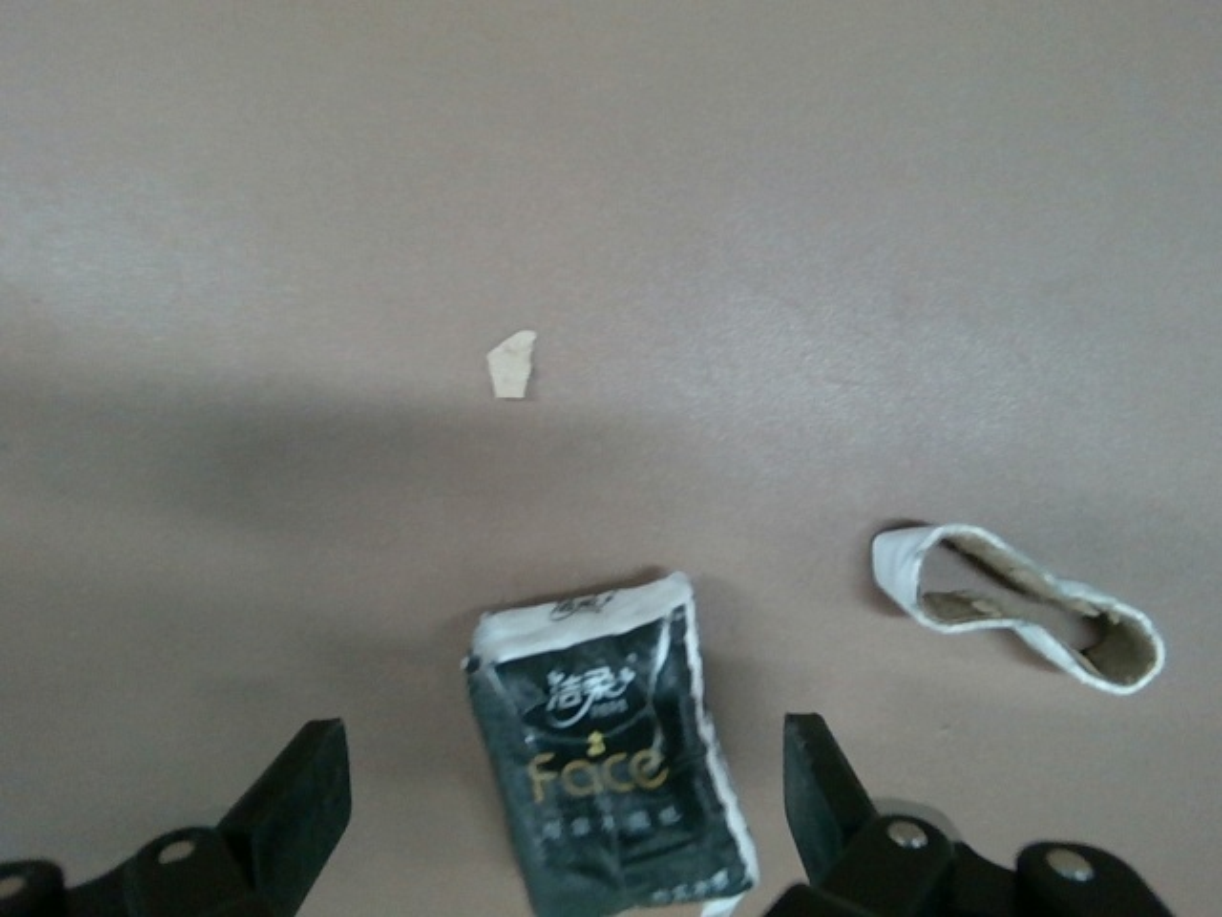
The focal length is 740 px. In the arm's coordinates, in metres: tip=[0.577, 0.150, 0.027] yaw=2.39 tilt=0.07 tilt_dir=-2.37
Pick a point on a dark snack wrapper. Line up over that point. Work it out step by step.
Dark snack wrapper: pixel (604, 765)
Spot straight below the gripper: (567, 730)
Error right in the picture ~ 0.008 m
Error up in the picture ~ -0.007 m
Picture right, in the arm's axes = (cos(yaw), sin(yaw)) = (cos(2.39), sin(2.39)) = (-0.731, 0.683)
Picture up, in the arm's axes = (-sin(yaw), cos(yaw)) = (-0.683, -0.731)
Move = error right * picture right + error up * picture up = 0.008 * (-0.731, 0.683) + (-0.007) * (-0.683, -0.731) = (-0.001, 0.011) m
Goal = tip + move = (0.577, 0.150) + (-0.001, 0.011) = (0.576, 0.161) m
Distance to move = sqrt((-0.001)**2 + 0.011**2) = 0.011 m
Lined up already (within 0.02 m)? 0.011 < 0.02, so yes
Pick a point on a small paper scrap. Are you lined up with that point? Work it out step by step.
Small paper scrap: pixel (508, 363)
Spot straight below the gripper: (567, 730)
Error right in the picture ~ -0.016 m
Error up in the picture ~ 0.084 m
Picture right, in the arm's axes = (cos(yaw), sin(yaw)) = (cos(2.39), sin(2.39)) = (-0.731, 0.683)
Picture up, in the arm's axes = (-sin(yaw), cos(yaw)) = (-0.683, -0.731)
Move = error right * picture right + error up * picture up = -0.016 * (-0.731, 0.683) + 0.084 * (-0.683, -0.731) = (-0.046, -0.072) m
Goal = tip + move = (0.577, 0.150) + (-0.046, -0.072) = (0.531, 0.078) m
Distance to move = sqrt((-0.046)**2 + (-0.072)**2) = 0.085 m
Lined up (within 0.02 m)? 0.085 >= 0.02, so no
